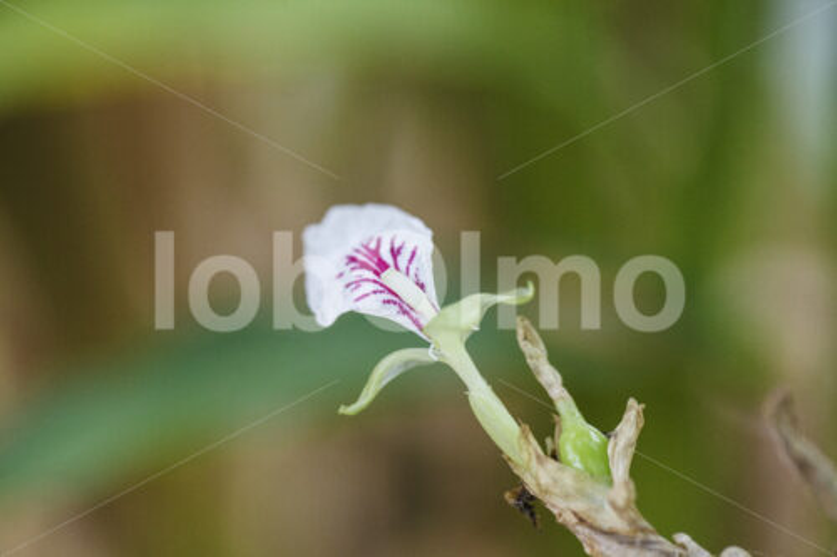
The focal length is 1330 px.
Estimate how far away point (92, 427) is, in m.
0.202
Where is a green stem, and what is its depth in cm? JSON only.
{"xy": [482, 398], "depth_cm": 14.3}
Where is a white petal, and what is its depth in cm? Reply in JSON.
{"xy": [365, 263], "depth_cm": 16.3}
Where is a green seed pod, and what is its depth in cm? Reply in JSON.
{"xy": [583, 444], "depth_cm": 13.6}
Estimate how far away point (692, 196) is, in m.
0.238
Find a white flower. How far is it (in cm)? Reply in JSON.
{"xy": [400, 295], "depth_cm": 15.7}
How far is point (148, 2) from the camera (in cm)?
20.7
